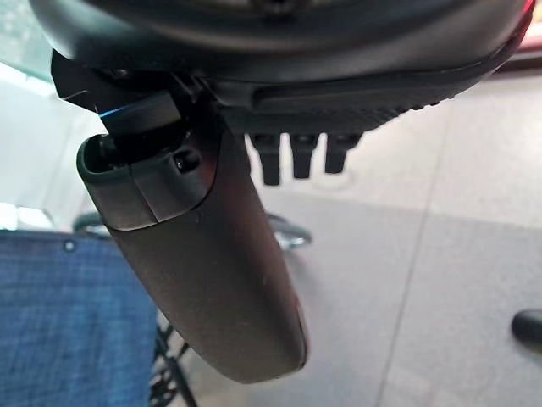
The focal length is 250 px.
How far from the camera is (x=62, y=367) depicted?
347 millimetres

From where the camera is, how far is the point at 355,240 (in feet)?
1.921

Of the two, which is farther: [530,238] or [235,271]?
[530,238]

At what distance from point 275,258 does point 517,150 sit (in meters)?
0.598

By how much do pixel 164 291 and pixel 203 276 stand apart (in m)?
0.011

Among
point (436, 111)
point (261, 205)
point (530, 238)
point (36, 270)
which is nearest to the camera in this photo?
point (261, 205)

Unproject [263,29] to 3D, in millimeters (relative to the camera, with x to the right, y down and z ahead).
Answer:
(-1, -29, 40)

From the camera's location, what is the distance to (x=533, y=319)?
40.1cm

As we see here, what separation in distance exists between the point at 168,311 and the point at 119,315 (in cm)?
43.4

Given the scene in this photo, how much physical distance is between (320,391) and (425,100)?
2.177 ft

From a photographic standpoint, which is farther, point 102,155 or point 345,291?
point 345,291

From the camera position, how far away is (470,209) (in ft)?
1.574

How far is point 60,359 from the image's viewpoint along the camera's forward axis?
1.140 ft

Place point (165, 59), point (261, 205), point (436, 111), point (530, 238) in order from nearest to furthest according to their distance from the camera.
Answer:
point (165, 59), point (261, 205), point (530, 238), point (436, 111)

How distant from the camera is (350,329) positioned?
554mm

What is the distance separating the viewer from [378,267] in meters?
0.548

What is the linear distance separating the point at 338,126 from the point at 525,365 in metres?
0.577

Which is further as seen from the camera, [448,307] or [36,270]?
[448,307]

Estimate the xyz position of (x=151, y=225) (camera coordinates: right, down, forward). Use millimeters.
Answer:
(-25, 3, 54)

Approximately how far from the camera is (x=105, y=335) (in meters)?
0.394

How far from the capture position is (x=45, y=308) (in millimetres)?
346

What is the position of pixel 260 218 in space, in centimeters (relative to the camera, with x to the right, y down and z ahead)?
(-0.3, 0.2, 6.6)

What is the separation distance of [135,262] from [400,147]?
0.620 m
